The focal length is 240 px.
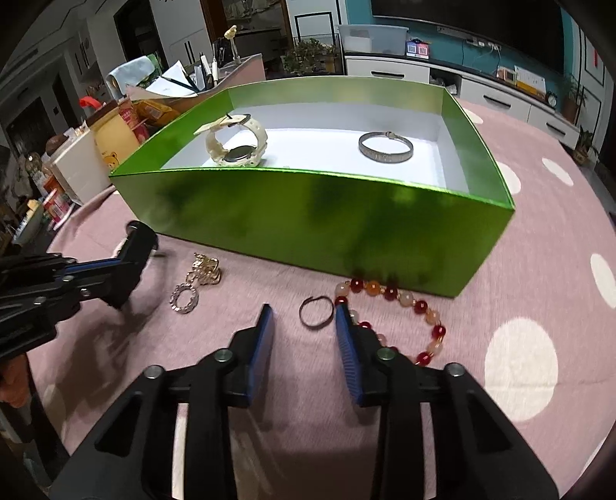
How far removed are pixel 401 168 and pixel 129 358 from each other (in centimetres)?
28.0

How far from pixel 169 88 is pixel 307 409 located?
547 mm

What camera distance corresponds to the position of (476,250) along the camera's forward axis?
0.286 ft

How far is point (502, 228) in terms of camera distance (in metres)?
0.072

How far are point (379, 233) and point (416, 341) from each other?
65 mm

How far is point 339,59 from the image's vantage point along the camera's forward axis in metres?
1.392

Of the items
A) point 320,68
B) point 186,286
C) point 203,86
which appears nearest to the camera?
point 186,286

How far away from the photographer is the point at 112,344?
131 millimetres

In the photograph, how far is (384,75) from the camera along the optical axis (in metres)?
1.263

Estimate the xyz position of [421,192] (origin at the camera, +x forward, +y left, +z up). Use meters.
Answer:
(0.077, -0.043, 0.021)

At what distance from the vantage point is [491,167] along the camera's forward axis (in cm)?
8.6

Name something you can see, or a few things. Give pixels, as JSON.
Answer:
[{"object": "dark ring", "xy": [316, 311]}, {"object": "silver ring", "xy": [184, 299]}, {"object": "red-and-orange bead bracelet", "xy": [400, 307]}]

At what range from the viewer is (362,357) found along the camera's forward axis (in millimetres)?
80

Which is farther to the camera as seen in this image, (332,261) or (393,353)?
(332,261)

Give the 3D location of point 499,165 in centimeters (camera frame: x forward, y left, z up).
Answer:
(19.8, -23.2, 10.0)

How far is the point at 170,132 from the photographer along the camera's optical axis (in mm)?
201

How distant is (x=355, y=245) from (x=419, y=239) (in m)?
0.032

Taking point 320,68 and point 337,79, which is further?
point 320,68
